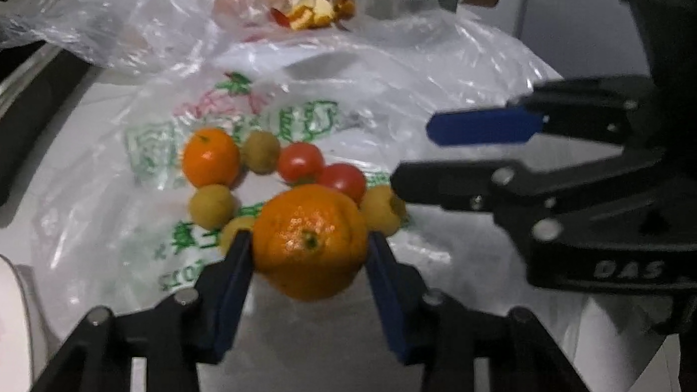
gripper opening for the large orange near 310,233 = 0.042 meters.
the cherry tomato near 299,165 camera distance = 0.178 meters.
